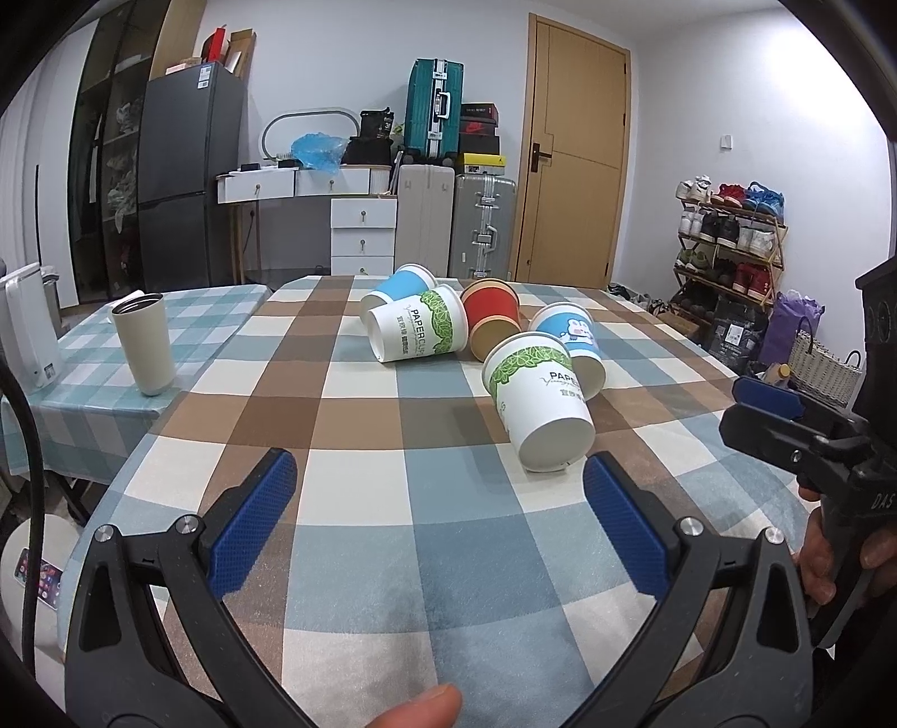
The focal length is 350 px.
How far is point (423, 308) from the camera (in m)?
0.349
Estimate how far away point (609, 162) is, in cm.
254.6
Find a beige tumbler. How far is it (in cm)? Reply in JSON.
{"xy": [144, 344], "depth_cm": 33.4}
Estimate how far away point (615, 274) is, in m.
3.047
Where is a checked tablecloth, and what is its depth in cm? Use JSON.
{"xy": [359, 504], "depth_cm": 19.2}
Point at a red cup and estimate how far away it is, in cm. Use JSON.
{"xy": [494, 318], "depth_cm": 36.2}
